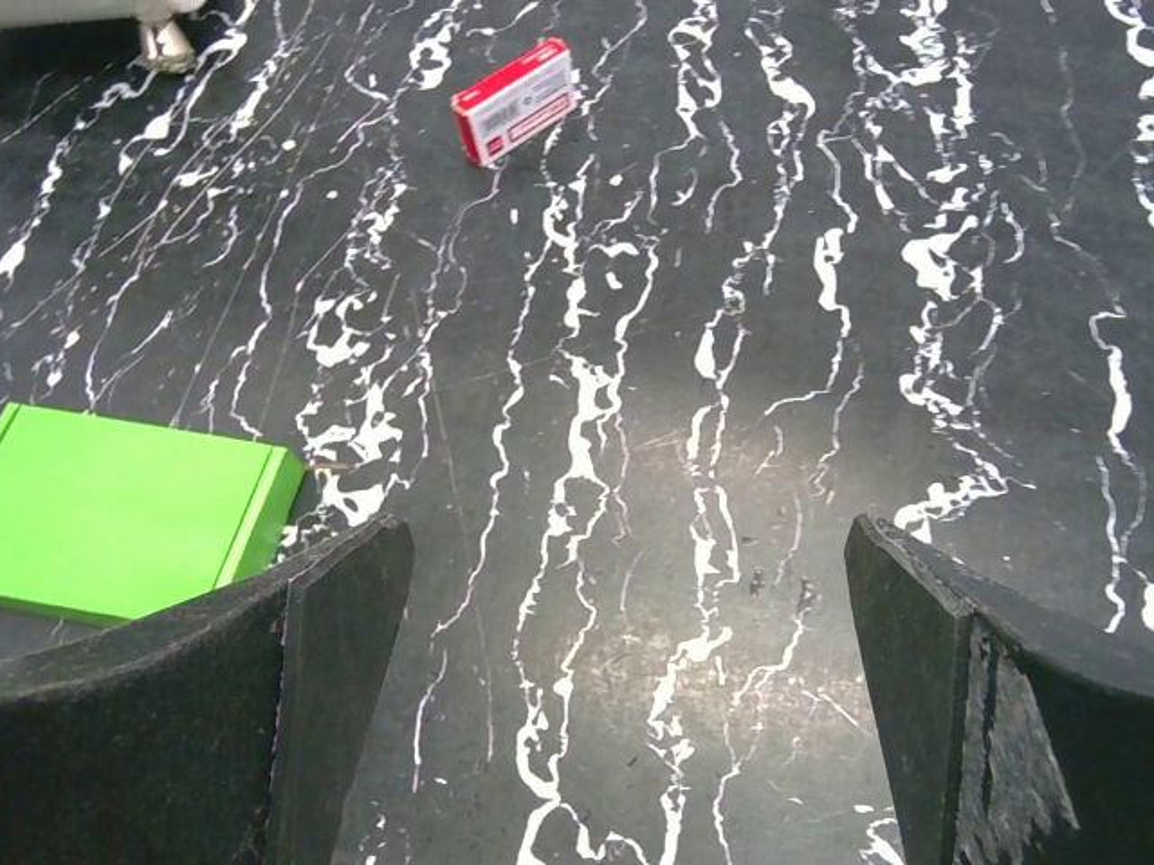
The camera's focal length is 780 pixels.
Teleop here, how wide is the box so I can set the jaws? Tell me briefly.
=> roughly 3.8 centimetres
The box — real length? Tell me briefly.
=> Around 7.1 centimetres, longest side.
